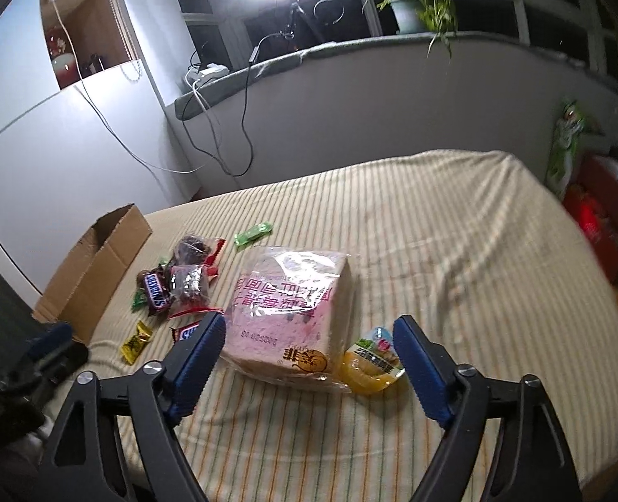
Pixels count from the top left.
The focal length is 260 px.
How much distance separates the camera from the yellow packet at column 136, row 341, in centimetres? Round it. around 22 centimetres
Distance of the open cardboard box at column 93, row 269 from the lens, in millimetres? around 269 millimetres
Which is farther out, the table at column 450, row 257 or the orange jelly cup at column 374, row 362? the table
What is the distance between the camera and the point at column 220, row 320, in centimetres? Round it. around 10 centimetres
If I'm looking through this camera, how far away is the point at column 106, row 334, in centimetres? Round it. around 25 centimetres
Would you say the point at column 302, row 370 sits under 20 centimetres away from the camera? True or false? true
